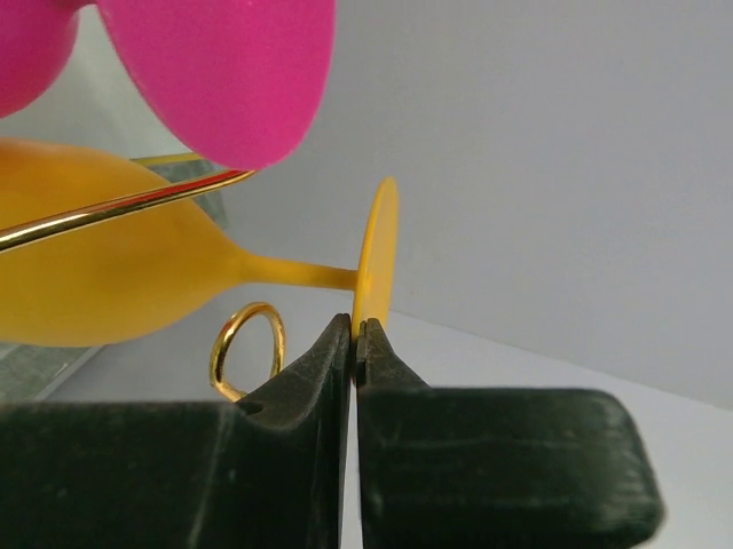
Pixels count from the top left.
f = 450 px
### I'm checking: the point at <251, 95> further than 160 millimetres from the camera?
nope

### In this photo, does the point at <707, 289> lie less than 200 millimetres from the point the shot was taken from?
nope

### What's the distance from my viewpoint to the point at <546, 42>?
343 millimetres

